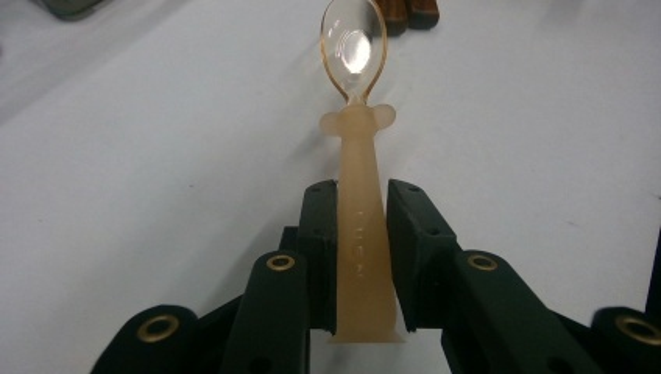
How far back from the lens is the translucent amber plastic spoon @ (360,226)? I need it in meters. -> roughly 0.087 m
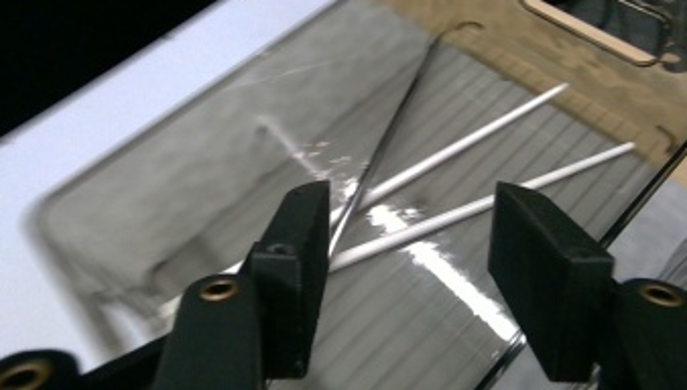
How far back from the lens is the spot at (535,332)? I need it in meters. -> roughly 0.080 m
